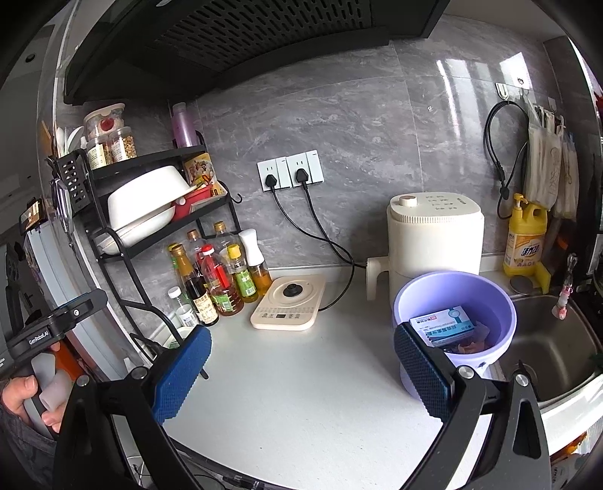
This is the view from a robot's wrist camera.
distance from camera to the purple bucket at pixel column 490, row 302 - 27.9cm
distant one of the white counter at pixel column 302, row 377, the cream induction hob at pixel column 290, row 305 - the cream induction hob
the spot at column 263, row 174 depth beyond the spot at column 115, row 306 - 18.0cm
